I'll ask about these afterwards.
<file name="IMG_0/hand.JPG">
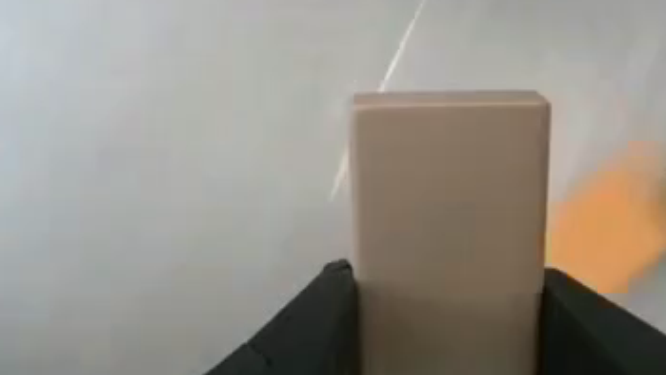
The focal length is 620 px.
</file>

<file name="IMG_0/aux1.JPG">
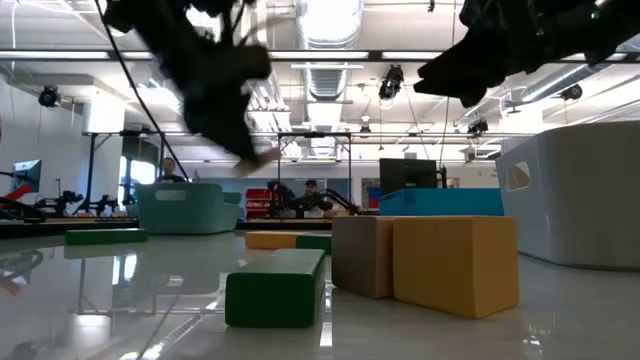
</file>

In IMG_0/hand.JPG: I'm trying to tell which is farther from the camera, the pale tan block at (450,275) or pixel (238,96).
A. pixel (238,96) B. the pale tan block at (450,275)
A.

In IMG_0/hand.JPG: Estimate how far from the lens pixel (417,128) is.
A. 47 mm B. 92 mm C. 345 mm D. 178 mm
B.

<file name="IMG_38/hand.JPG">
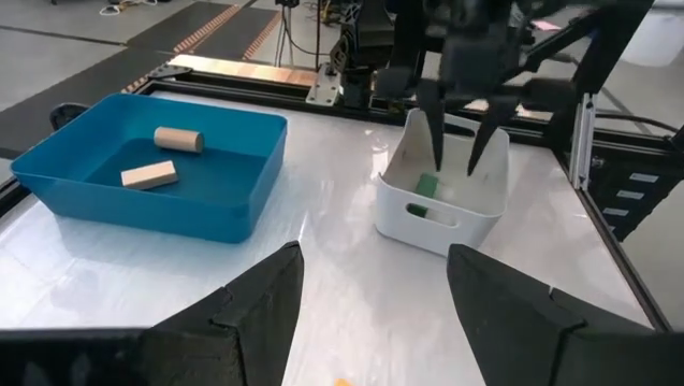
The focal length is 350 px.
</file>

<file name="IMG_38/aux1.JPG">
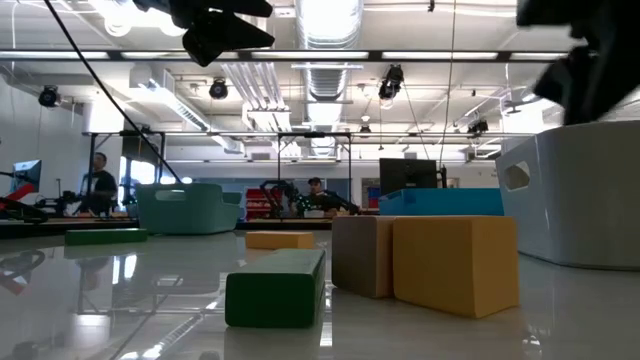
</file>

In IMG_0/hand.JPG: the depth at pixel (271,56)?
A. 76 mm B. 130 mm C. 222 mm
C.

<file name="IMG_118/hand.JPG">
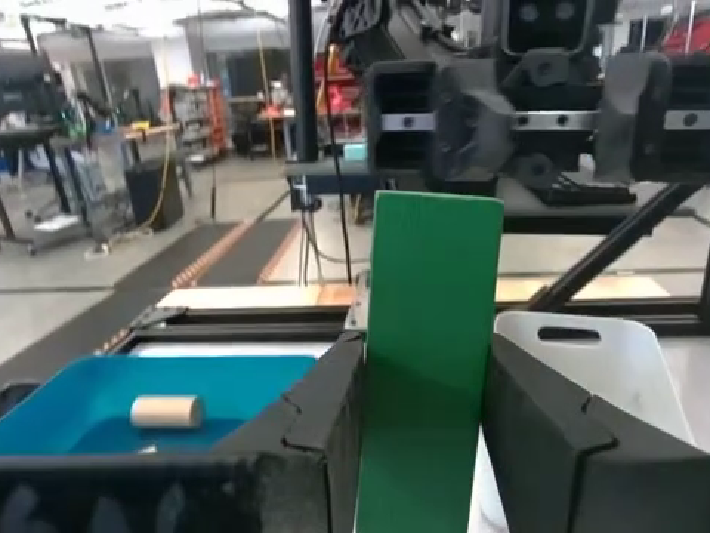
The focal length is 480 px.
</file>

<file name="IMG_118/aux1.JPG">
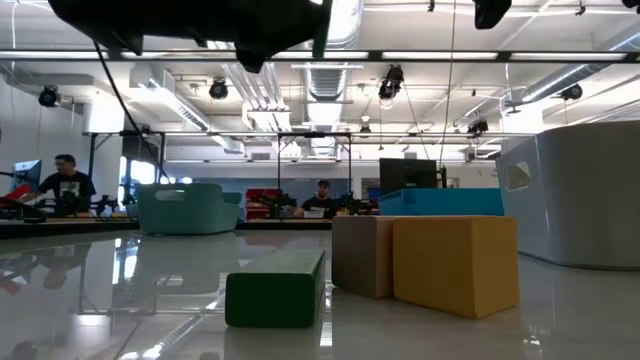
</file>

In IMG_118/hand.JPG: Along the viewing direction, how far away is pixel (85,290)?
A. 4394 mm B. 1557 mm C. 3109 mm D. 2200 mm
C.

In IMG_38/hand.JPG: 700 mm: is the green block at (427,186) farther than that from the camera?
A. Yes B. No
B.

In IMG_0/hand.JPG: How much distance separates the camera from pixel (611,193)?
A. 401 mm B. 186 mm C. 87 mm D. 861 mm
B.

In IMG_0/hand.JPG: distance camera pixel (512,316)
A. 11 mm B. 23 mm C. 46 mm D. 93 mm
D.

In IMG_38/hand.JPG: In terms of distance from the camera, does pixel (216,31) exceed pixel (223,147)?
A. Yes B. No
A.

